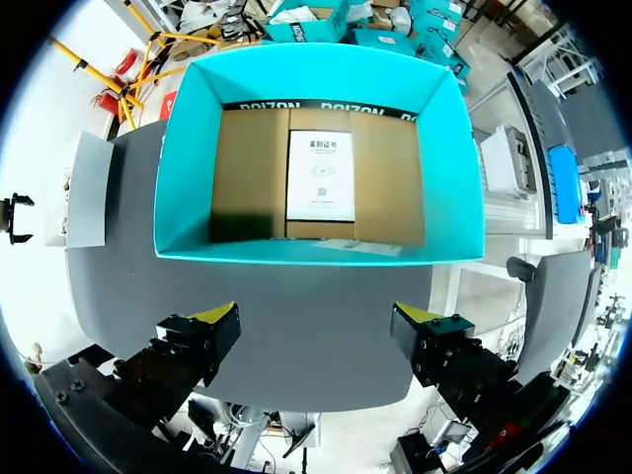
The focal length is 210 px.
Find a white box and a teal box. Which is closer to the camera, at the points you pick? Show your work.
White box: pixel (321, 193), depth ≈ 34.6 cm
Teal box: pixel (427, 98), depth ≈ 27.2 cm
Depths: 27.2 < 34.6
Closer to the camera: teal box
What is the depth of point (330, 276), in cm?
35.0
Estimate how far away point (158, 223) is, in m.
0.195
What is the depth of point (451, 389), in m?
0.045
